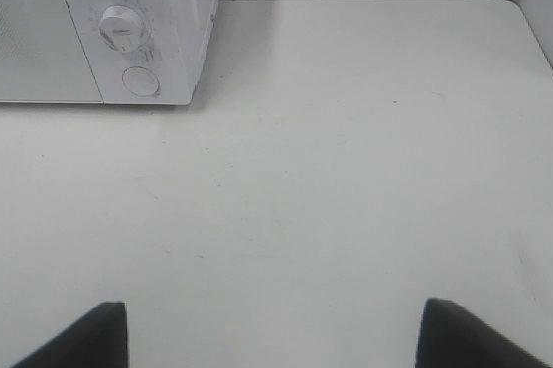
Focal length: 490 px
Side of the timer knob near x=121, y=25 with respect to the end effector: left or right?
left
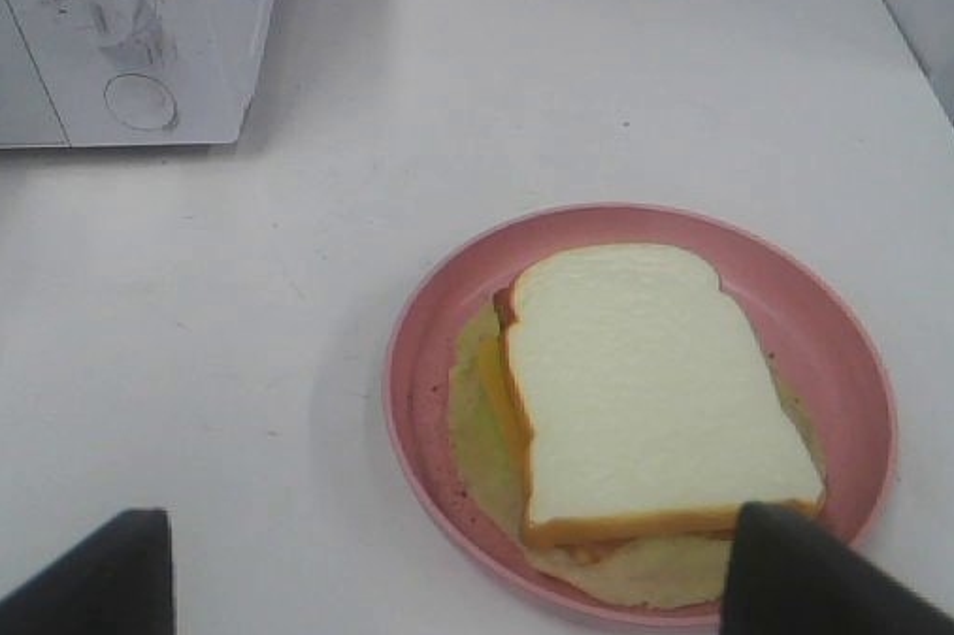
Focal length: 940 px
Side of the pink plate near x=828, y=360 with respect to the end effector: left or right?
right
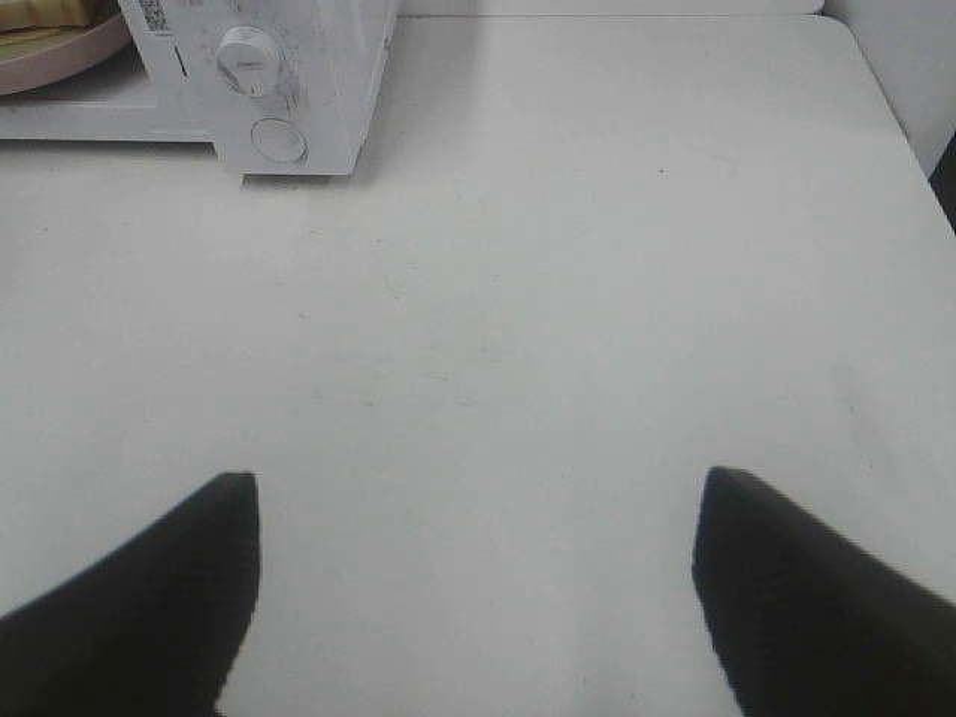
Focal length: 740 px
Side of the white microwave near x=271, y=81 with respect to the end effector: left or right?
left
